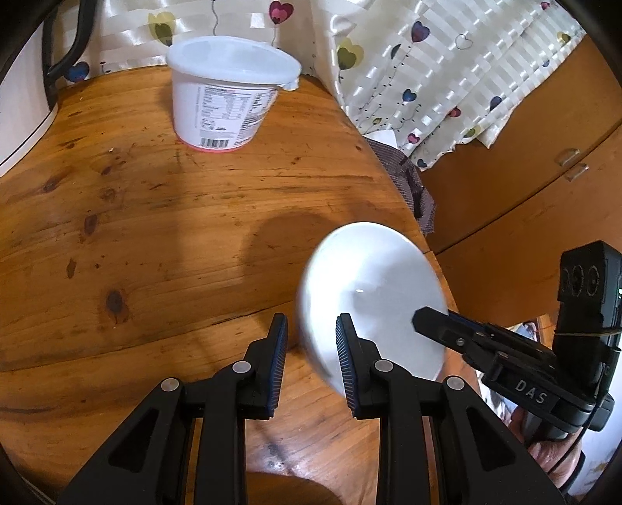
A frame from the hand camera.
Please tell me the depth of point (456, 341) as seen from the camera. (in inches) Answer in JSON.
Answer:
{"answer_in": 4.8}
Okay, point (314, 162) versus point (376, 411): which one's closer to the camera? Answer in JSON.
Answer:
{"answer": "point (376, 411)"}
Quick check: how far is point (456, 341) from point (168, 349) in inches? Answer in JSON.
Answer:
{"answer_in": 7.1}
